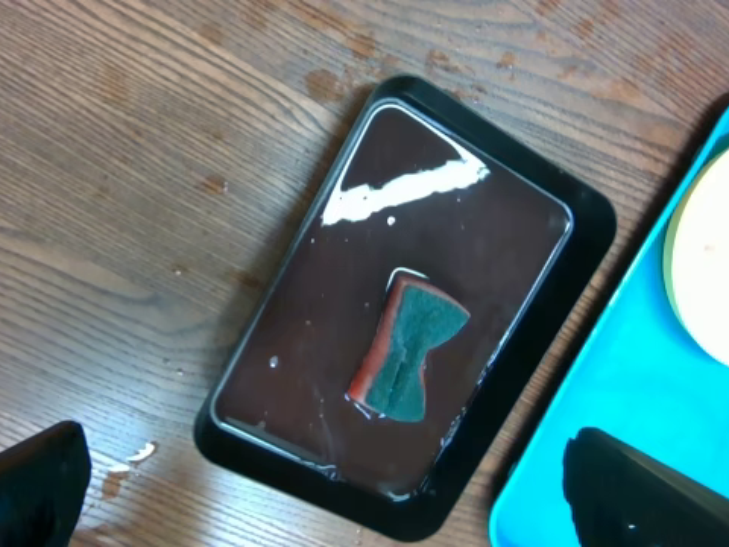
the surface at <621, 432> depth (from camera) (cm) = 40.8
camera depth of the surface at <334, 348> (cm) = 34.8
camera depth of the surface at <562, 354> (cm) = 39.0
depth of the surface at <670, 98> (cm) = 37.3
